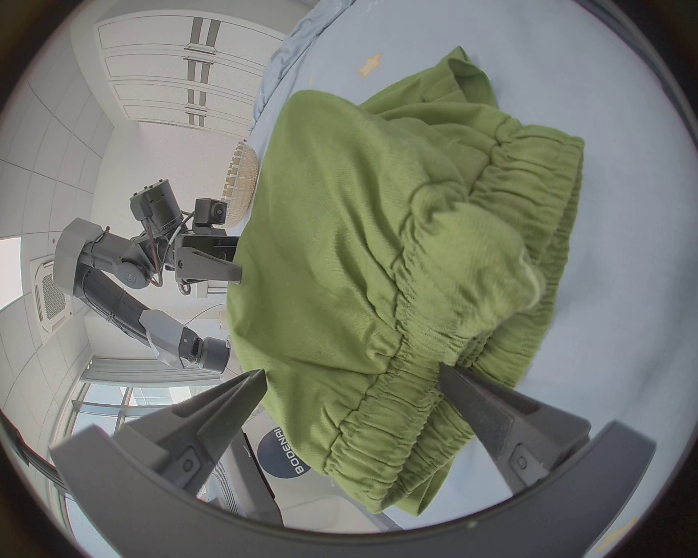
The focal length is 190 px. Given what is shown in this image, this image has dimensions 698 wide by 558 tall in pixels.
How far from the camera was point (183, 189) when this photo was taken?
1839 millimetres

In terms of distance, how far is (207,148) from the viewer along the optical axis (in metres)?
1.645

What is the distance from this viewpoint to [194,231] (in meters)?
0.181

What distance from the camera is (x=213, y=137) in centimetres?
158.0

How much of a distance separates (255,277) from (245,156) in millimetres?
445

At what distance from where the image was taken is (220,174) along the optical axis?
6.480 feet

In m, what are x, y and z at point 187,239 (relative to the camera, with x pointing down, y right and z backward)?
(-0.040, -0.162, -0.152)

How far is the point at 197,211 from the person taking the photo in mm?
181

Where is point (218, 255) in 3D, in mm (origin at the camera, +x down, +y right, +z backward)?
(-28, -146, -185)

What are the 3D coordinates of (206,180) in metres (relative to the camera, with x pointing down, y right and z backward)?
(-1.311, -1.862, -1.924)

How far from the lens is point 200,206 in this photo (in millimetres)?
180

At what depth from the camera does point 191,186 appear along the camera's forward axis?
6.132 feet

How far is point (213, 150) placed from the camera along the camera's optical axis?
5.585ft
